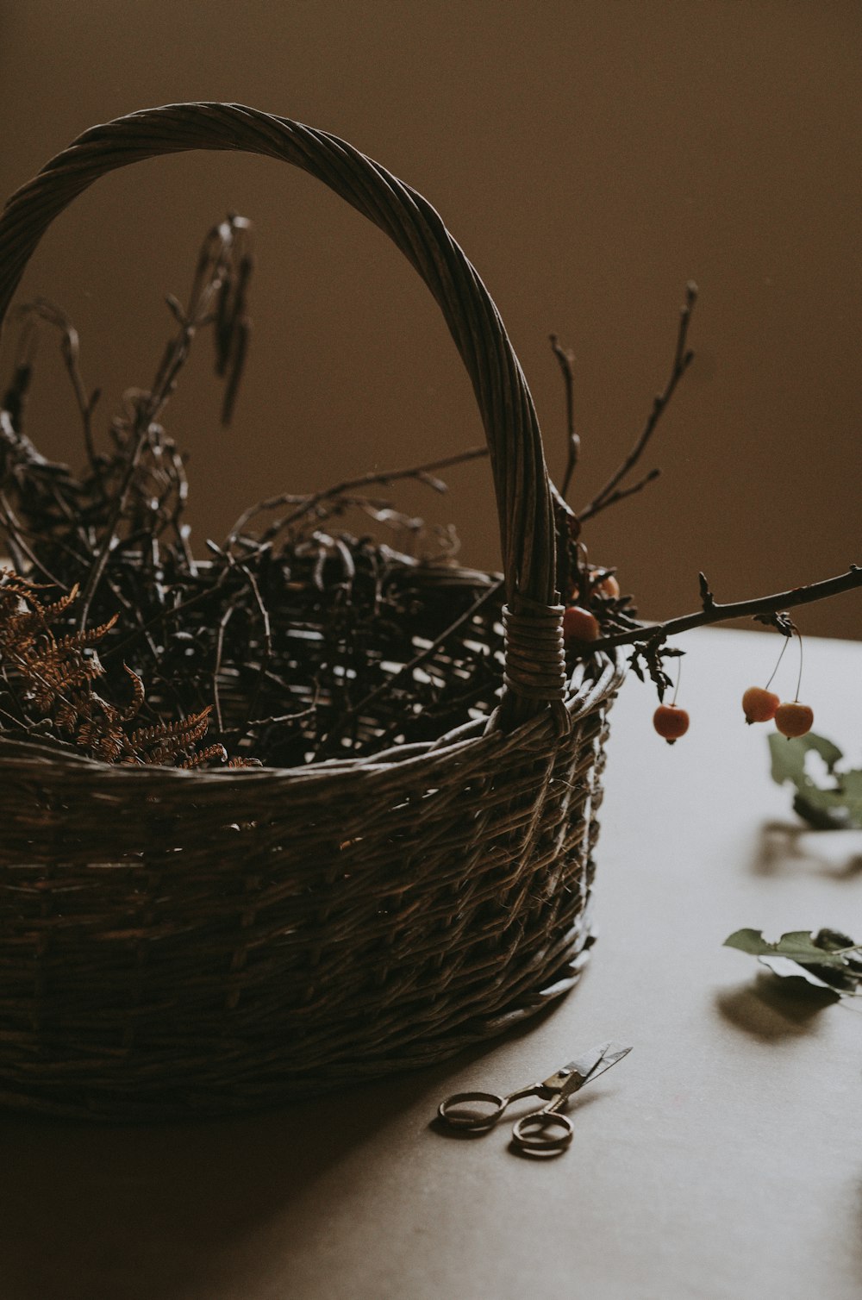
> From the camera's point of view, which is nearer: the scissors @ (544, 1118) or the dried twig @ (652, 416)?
The scissors
